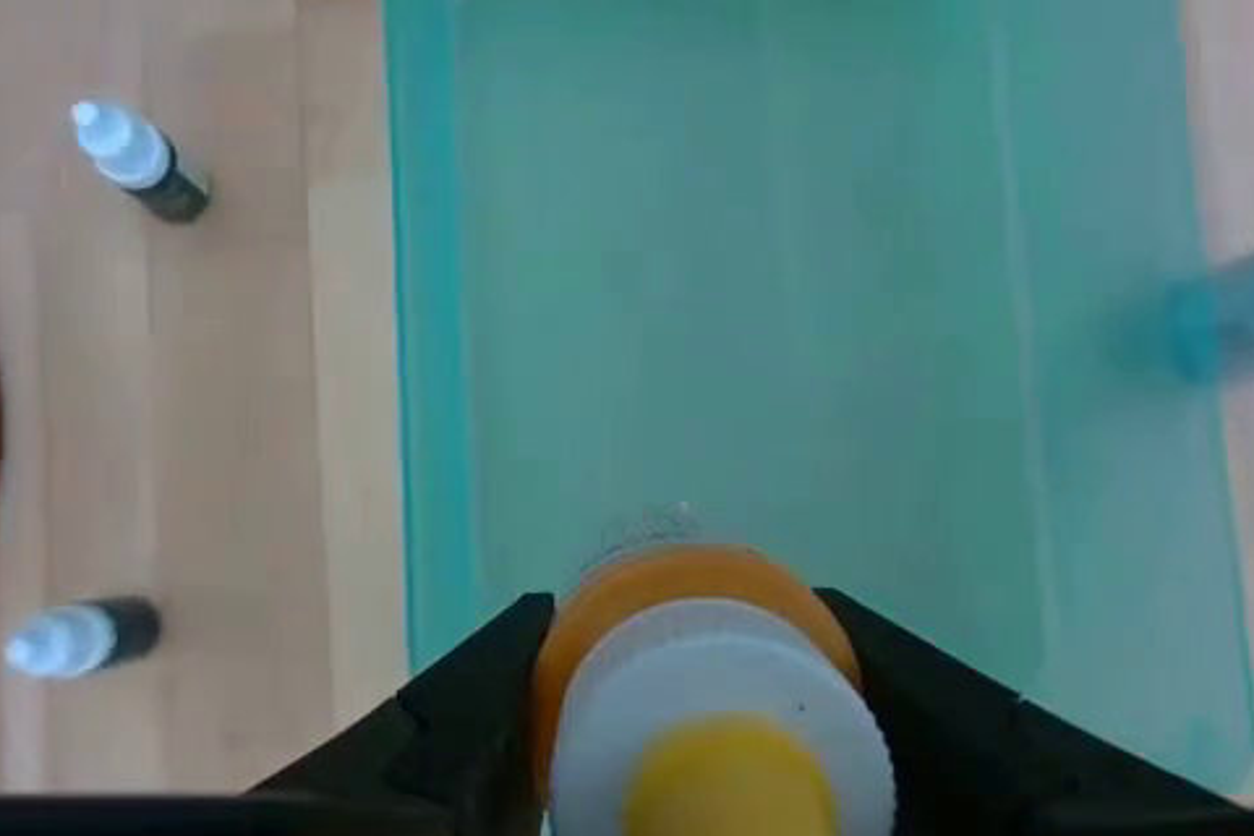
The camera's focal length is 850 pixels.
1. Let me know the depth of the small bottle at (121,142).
Depth: 0.212 meters.
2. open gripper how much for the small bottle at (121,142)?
Something like 0.018 meters.
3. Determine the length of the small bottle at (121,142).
That's around 0.042 meters.
